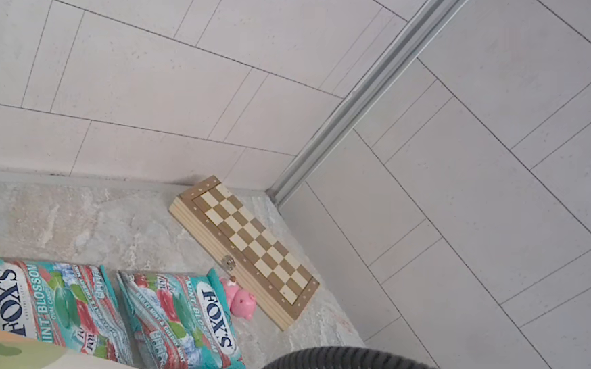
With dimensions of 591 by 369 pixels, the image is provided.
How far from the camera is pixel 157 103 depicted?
0.62 meters

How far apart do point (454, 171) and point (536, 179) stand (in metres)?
0.10

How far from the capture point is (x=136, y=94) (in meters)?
0.59

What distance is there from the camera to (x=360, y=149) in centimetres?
91.6

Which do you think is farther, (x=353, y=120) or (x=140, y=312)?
(x=353, y=120)

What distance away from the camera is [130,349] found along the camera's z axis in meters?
0.45

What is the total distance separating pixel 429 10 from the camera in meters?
0.85

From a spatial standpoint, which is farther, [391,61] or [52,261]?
[391,61]

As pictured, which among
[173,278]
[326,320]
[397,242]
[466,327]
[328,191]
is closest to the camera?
[173,278]

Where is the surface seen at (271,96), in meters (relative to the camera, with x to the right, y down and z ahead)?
(-0.046, -0.122, 0.768)

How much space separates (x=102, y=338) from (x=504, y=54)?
2.244ft

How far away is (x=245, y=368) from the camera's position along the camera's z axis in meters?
0.55

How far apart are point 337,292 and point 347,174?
20.9 centimetres

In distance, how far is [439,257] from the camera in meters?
0.83

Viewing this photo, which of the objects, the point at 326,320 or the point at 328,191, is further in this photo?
the point at 328,191

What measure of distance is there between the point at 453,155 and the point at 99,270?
58.5 cm

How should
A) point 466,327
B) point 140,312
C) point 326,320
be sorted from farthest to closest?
point 466,327 → point 326,320 → point 140,312

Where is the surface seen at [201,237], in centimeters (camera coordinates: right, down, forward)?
(-13.8, 7.3, 66.7)

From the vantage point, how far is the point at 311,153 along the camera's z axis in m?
0.94

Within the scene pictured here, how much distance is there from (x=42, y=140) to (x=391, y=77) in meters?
0.59

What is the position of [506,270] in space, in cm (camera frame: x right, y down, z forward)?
(29.5, 12.9, 77.9)

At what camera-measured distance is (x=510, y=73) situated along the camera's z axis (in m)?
0.81

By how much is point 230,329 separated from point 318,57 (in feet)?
1.36
